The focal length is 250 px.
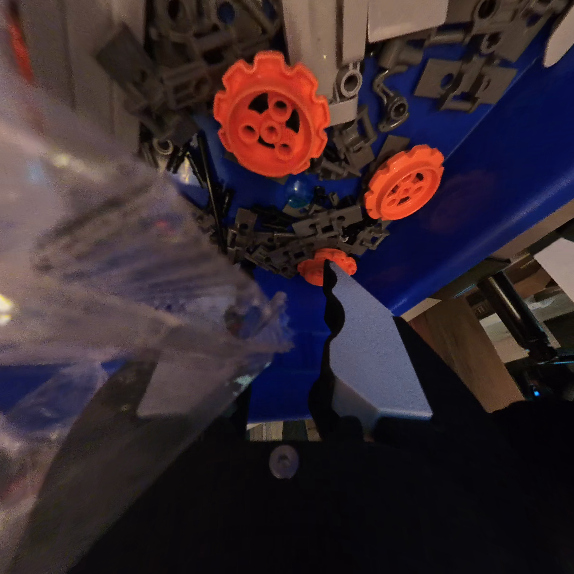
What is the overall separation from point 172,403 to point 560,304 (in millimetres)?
2215

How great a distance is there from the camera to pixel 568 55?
0.09m

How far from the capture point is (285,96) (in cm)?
7.9

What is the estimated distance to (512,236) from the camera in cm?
11.2

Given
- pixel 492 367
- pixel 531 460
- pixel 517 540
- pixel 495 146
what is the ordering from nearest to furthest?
pixel 517 540
pixel 495 146
pixel 531 460
pixel 492 367

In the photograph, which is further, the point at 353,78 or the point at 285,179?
the point at 285,179

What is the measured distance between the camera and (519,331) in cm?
28.5

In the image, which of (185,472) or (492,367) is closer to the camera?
(185,472)

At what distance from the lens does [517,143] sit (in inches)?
4.08

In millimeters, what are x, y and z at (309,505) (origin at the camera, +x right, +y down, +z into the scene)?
(4, 38, 43)

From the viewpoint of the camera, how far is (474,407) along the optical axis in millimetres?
63

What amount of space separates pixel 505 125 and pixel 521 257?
1.83 metres

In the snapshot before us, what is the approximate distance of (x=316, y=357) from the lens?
0.16m

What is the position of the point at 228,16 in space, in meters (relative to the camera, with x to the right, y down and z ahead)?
(-0.018, -0.084, 0.078)

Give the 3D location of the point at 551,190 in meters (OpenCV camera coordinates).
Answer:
(0.099, -0.036, 0.095)

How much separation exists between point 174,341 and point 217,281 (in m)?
0.03

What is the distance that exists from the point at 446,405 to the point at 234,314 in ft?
0.24

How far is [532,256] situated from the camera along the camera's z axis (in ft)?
4.64

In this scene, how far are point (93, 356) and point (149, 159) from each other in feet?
0.26

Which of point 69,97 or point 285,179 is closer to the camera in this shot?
point 69,97

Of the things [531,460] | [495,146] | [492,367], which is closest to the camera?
[495,146]

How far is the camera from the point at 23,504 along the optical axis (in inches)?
1.83

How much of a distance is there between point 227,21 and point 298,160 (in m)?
0.04
